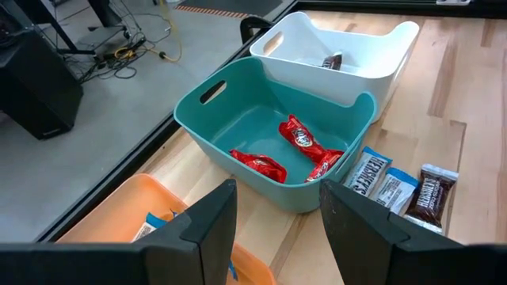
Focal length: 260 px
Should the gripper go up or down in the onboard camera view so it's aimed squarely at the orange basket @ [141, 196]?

Down, in its own frame.

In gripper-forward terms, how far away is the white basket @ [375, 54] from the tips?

Approximately 12.0 inches.

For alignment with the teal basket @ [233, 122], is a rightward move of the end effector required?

no

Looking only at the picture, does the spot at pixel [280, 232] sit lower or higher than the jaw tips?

In the picture, the spot at pixel [280, 232] appears lower than the jaw tips.

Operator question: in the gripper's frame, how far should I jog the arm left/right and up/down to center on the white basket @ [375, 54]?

Move the gripper 6.6 inches right and 2.1 inches up.

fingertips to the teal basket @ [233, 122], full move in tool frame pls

In the gripper's frame, the offset from the fingertips to the teal basket @ [233, 122] is 1.7 inches left, 1.7 inches down and 10.6 inches forward.

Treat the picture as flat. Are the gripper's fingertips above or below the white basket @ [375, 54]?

The gripper's fingertips appear below the white basket @ [375, 54] in the picture.

